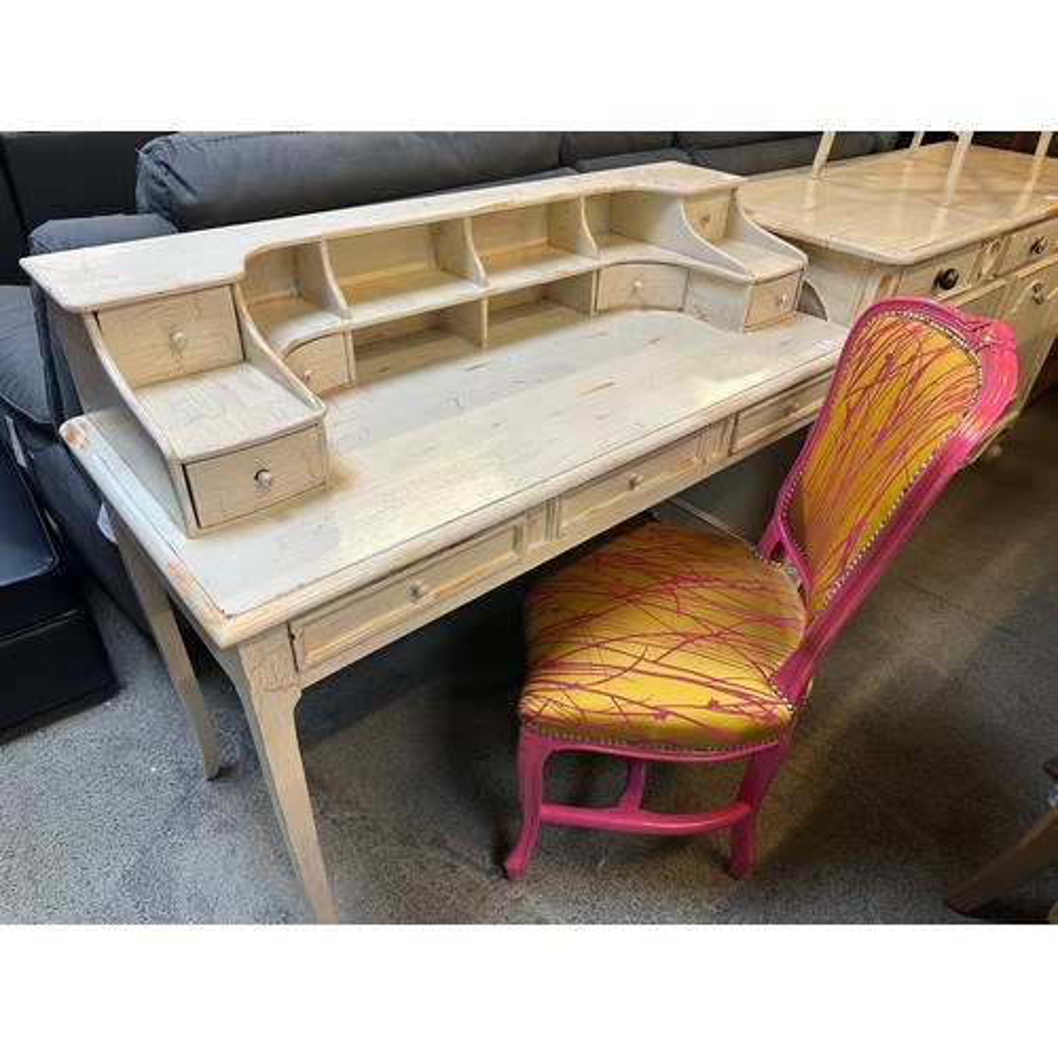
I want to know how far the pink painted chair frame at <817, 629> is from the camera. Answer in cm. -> ~148.2 cm
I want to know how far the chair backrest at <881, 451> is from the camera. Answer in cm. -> ~147.4 cm
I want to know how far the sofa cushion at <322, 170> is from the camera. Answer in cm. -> ~189.1 cm
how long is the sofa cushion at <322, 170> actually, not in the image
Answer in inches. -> ~28.7 in
